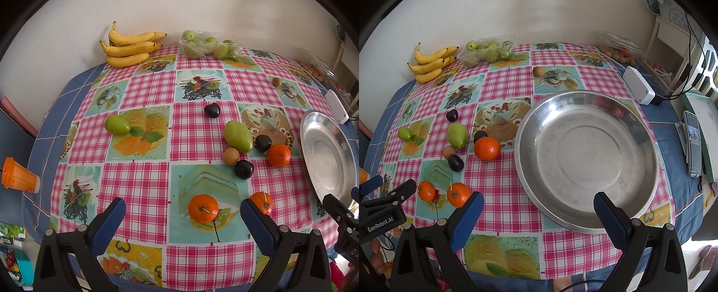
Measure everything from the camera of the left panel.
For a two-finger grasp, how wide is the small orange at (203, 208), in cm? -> 3.7 cm
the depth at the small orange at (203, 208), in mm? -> 151 mm
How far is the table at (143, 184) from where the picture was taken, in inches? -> 7.9 in
